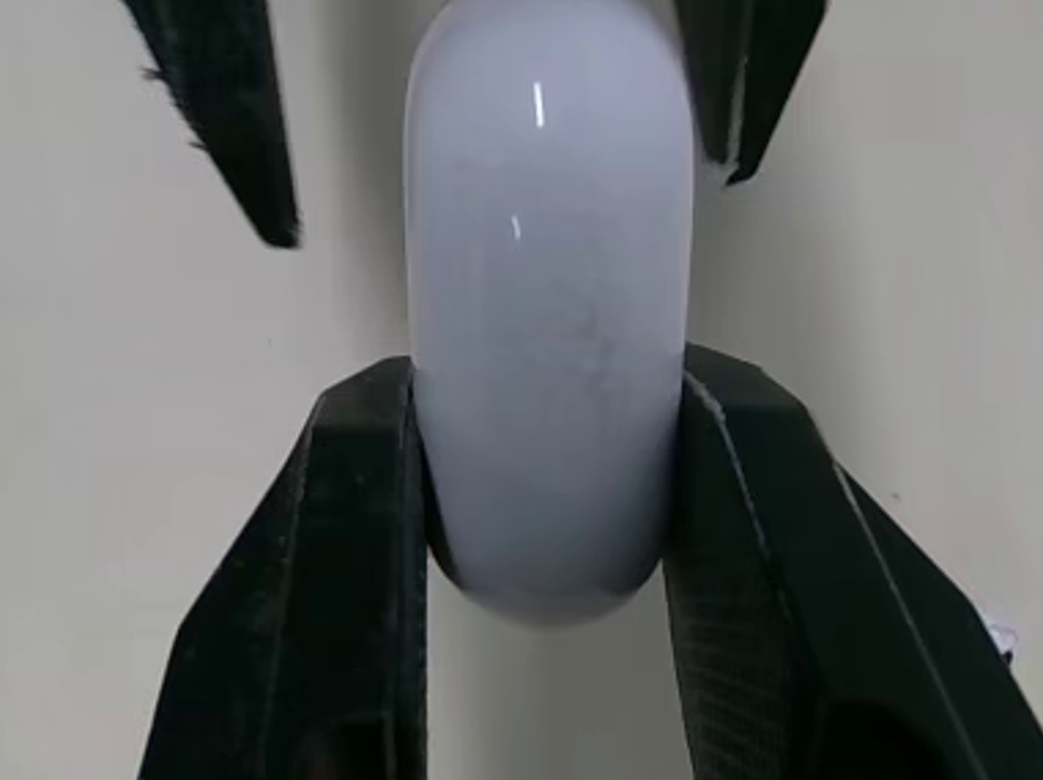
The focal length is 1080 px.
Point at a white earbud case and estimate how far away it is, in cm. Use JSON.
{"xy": [551, 302], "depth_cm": 7.3}
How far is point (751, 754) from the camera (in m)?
0.07
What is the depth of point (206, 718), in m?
0.06
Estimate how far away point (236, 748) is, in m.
0.06
